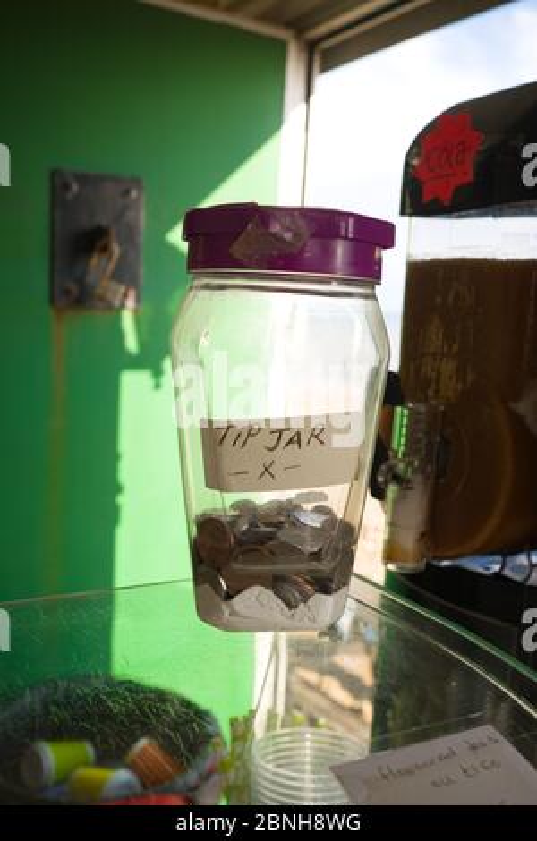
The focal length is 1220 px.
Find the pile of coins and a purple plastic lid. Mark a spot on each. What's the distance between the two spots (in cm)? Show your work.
Pile of coins: at (274, 550), depth ~ 67.5 cm
Purple plastic lid: at (285, 240), depth ~ 63.6 cm
Offset in the image plane ~ 16.6 cm
Depth offset = 67.5 - 63.6 = 3.9 cm
Distance = sqrt(offset in the image plane**2 + depth offset**2) = sqrt(16.6**2 + 3.9**2) = 17.1 cm
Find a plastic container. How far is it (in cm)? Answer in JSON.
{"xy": [276, 408], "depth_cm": 72.3}
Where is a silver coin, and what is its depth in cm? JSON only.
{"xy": [213, 541], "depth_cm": 68.2}
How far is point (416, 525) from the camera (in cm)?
79.5
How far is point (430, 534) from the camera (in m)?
0.800
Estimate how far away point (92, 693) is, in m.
0.673
